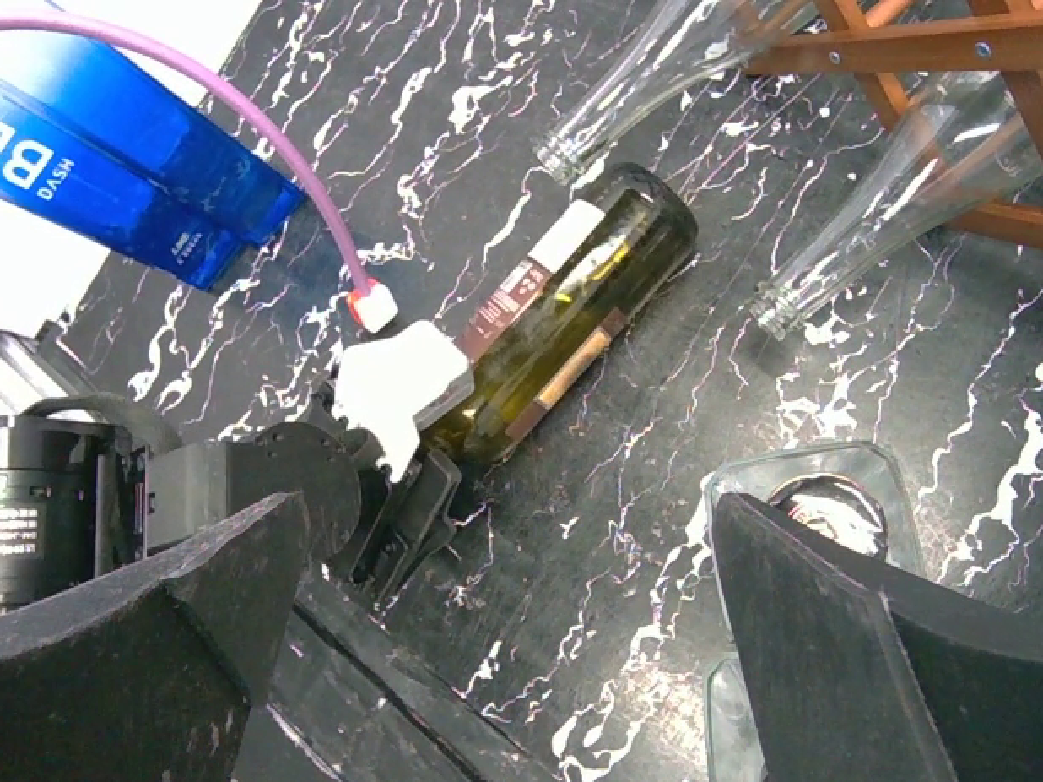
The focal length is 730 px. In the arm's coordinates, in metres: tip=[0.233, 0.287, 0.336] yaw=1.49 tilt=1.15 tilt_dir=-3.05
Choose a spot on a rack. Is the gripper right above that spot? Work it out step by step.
Rack: pixel (1025, 38)
Going straight down, the gripper lands at: (701, 565)
Offset right in the image ≈ 0.154 m
Offset up in the image ≈ 0.181 m
Image right, in the arm's axes = (cos(yaw), sin(yaw)) = (cos(1.49), sin(1.49)) = (0.081, 0.997)
Image up, in the arm's axes = (-sin(yaw), cos(yaw)) = (-0.997, 0.081)
Move = offset right · image right + offset up · image up = 0.154 · (0.081, 0.997) + 0.181 · (-0.997, 0.081) = (-0.168, 0.168) m
Target = tip + move = (0.233, 0.287) + (-0.168, 0.168) = (0.065, 0.455) m
Length of the move = √((-0.168)² + 0.168²) = 0.238 m
Lined up (within 0.02 m)? 0.238 ≥ 0.02, so no
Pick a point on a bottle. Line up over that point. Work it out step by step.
Bottle: pixel (618, 244)
Going straight down, the gripper lands at: (701, 565)
Offset right in the image ≈ -0.023 m
Offset up in the image ≈ 0.177 m
Image right, in the arm's axes = (cos(yaw), sin(yaw)) = (cos(1.49), sin(1.49)) = (0.081, 0.997)
Image up, in the arm's axes = (-sin(yaw), cos(yaw)) = (-0.997, 0.081)
Move = offset right · image right + offset up · image up = -0.023 · (0.081, 0.997) + 0.177 · (-0.997, 0.081) = (-0.178, -0.009) m
Target = tip + move = (0.233, 0.287) + (-0.178, -0.009) = (0.055, 0.278) m
Length of the move = √((-0.178)² + (-0.009)²) = 0.178 m
Already lined up (within 0.02 m)? 0.178 ≥ 0.02, so no
